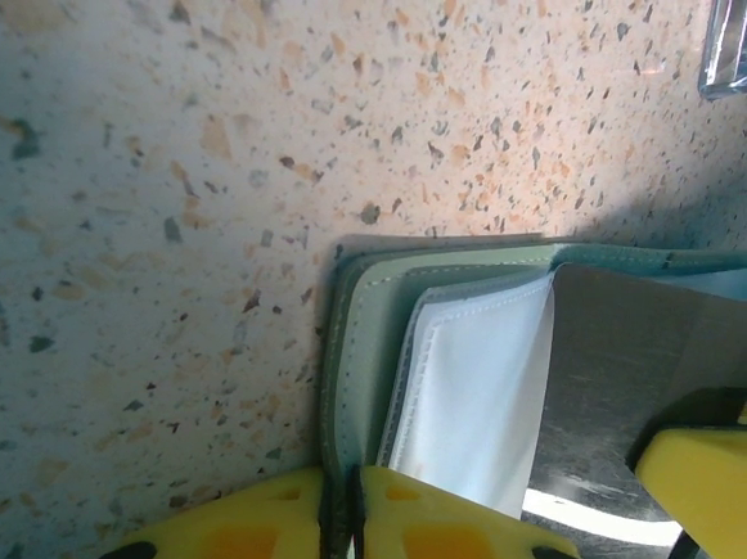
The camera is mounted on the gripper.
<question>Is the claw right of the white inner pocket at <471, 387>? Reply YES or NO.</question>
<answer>NO.</answer>
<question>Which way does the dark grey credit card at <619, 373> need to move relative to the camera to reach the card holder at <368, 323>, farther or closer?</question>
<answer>Closer.</answer>
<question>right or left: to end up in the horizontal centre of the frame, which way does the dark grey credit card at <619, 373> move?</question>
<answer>Left.</answer>
